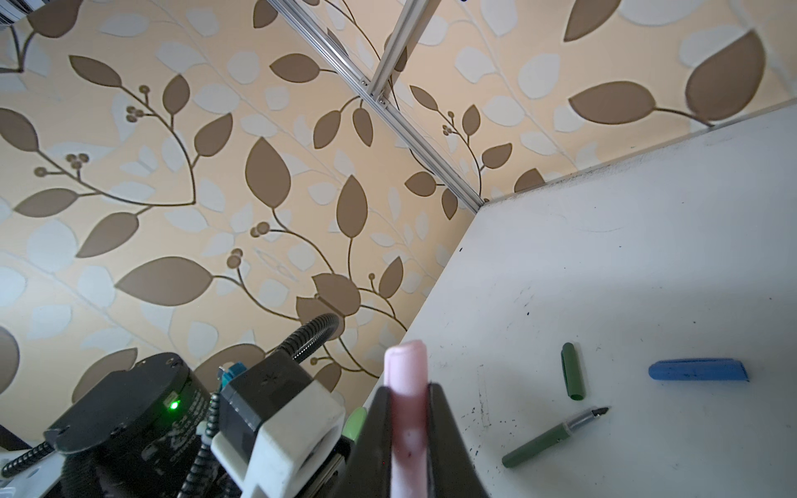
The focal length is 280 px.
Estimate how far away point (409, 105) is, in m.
0.72
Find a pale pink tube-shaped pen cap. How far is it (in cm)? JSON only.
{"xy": [405, 357], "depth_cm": 9.1}
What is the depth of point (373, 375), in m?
0.72
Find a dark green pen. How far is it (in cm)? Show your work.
Position in the image: (563, 431)
Opposite edges: (502, 464), (607, 407)
Span in the image = √((607 - 502)² + (464 - 407)²) = 119 px
Physical span ≈ 12.1 cm
Distance from the camera = focal length × physical span / span in the image = 280 × 12.1 / 119 = 28.5 cm
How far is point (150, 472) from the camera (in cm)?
15.0
